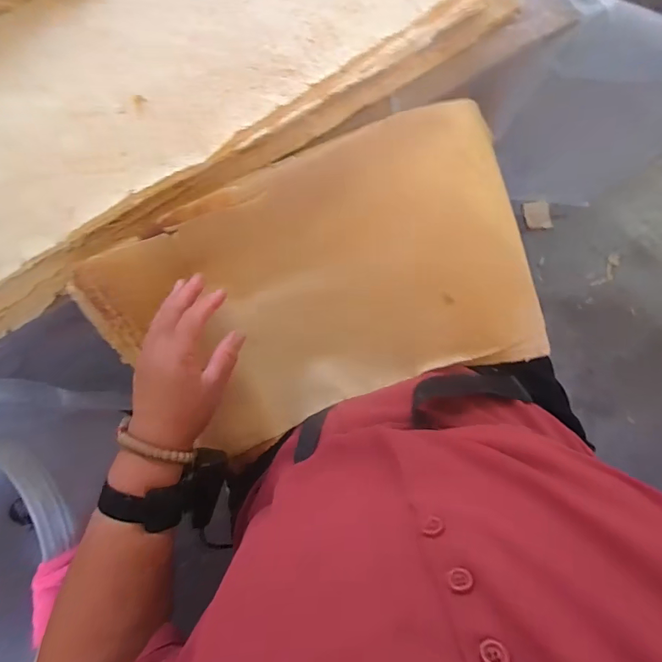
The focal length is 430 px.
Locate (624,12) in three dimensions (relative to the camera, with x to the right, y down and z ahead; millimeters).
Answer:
(312, -338, 455)

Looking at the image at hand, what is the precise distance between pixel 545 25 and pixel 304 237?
321mm

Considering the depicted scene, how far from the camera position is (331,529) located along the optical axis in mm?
278

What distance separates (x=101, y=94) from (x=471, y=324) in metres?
0.461

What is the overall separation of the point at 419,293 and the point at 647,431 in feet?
2.322

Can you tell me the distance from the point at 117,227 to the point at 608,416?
95.4 cm

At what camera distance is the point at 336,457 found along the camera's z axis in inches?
14.03

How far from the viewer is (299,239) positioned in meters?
0.473

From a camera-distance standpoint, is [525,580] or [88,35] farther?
[88,35]

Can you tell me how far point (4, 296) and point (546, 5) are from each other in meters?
0.640

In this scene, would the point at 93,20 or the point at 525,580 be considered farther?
the point at 93,20

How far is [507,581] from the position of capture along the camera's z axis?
0.215 m

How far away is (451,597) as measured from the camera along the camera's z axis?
217mm

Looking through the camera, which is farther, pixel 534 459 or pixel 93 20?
pixel 93 20

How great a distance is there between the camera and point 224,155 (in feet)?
1.440

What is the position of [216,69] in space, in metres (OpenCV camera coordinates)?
(-0.118, -0.269, 0.442)

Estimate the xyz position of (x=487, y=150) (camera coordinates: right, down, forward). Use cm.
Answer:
(15.9, -18.2, 43.3)

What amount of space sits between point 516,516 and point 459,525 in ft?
0.104

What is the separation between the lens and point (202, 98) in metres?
0.445

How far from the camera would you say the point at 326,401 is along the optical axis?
47.8 cm

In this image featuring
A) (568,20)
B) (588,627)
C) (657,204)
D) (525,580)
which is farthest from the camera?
(657,204)

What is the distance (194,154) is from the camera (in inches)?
17.43

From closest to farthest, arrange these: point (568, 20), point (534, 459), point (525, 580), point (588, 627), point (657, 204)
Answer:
point (588, 627) → point (525, 580) → point (534, 459) → point (568, 20) → point (657, 204)
